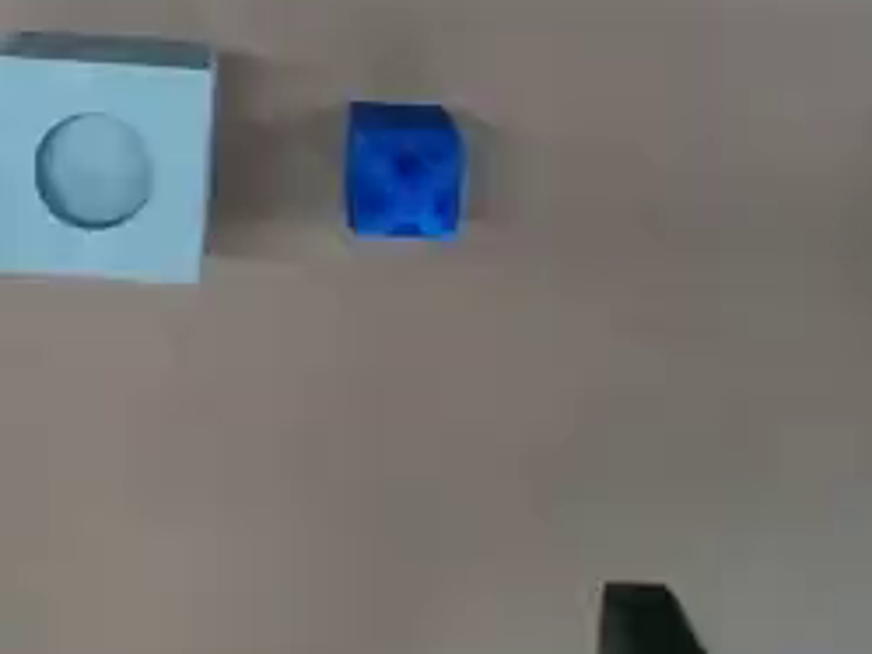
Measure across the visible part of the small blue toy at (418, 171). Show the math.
True size ≈ 4.7 cm
Edges: (348, 171), (464, 171)
Apparent size = 464 − 348 = 116 px
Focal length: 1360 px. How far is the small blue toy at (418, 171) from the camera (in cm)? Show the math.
Distance = focal length × true size ÷ apparent size = 1360 × 4.7 ÷ 116 = 55.1 cm
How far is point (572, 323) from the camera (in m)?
0.650
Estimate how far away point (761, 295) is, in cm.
64.8
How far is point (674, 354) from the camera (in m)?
0.654
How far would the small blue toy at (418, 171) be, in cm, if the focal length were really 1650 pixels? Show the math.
Distance = focal length × true size ÷ apparent size = 1650 × 4.7 ÷ 116 = 66.9 cm
